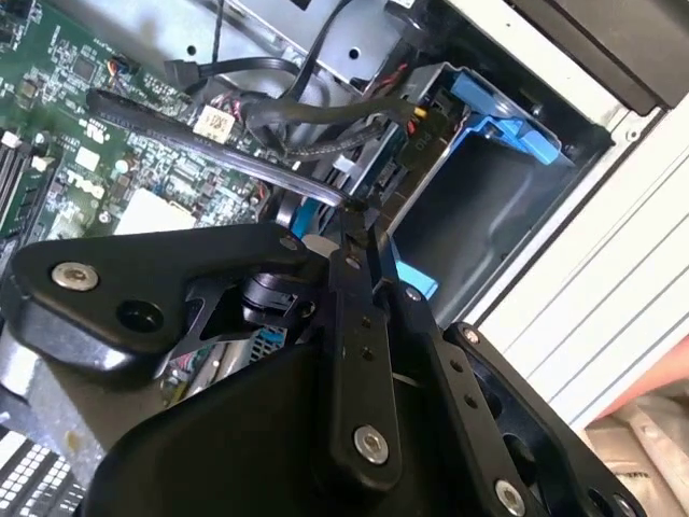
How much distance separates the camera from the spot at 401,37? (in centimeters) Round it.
approximately 20 centimeters
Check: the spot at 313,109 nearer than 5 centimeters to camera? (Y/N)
N
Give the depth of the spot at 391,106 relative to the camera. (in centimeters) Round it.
approximately 15 centimeters
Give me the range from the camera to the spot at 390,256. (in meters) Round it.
approximately 0.14 meters
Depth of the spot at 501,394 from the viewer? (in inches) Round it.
approximately 4 inches
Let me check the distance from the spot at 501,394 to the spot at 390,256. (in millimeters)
approximately 55 millimeters
